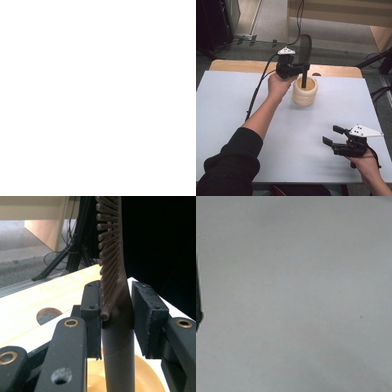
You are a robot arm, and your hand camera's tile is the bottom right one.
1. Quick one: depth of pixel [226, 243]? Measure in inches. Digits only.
9.9
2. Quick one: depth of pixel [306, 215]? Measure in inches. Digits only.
10.1
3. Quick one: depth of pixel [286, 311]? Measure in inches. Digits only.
7.8
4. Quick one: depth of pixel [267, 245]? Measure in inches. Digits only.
9.5
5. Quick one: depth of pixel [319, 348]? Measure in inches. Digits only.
7.1
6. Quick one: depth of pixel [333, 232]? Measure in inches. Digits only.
9.4
